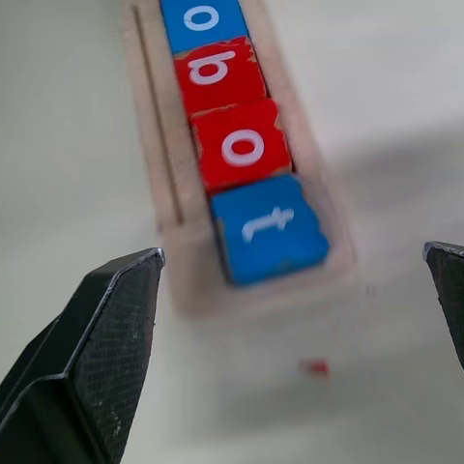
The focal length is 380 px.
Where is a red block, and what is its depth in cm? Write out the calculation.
Pixel: (218, 74)
Edges: (180, 85), (258, 66)
Size in pixels = sqrt((258 - 180)^2 + (85 - 66)^2) = 80 px
Actual size ≈ 2.9 cm
Distance from the camera = focal length * actual size / size in pixels = 380 * 2.9 / 80 = 13.8 cm
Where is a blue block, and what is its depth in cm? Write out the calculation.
Pixel: (270, 231)
Edges: (223, 242), (315, 215)
Size in pixels = sqrt((315 - 223)^2 + (242 - 215)^2) = 96 px
Actual size ≈ 3.0 cm
Distance from the camera = focal length * actual size / size in pixels = 380 * 3.0 / 96 = 11.9 cm
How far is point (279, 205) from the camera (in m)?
0.122
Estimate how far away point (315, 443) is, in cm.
10.6
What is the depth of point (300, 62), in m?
0.155
